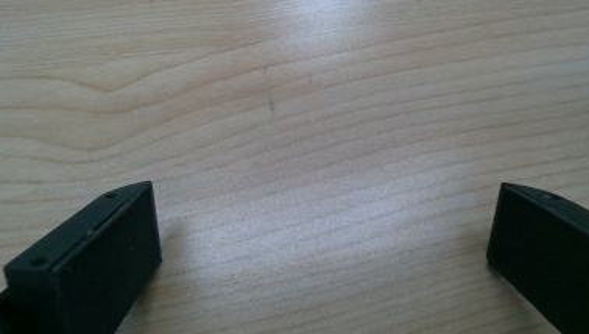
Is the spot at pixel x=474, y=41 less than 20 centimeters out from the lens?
yes
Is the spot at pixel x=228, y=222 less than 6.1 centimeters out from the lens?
no
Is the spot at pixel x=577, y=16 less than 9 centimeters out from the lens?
no
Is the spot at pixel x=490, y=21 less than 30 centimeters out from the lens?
yes
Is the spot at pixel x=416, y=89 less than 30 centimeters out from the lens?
yes
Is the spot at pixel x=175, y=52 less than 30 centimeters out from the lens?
yes
